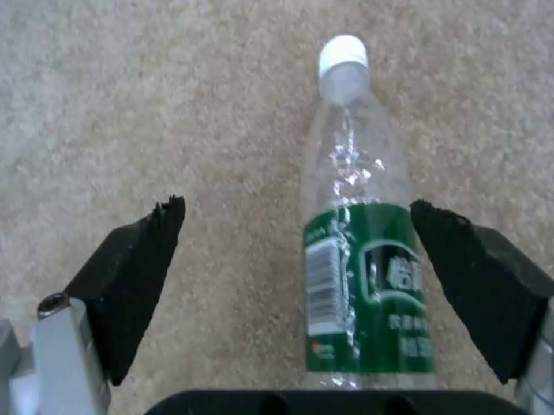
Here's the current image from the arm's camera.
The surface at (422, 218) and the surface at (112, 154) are 207 mm apart.
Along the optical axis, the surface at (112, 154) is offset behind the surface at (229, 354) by 37 mm.
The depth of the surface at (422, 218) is 114 mm.
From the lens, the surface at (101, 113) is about 216 mm away.
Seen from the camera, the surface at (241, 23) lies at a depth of 221 mm.
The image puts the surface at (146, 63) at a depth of 222 mm.
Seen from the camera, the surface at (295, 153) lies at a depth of 194 mm.
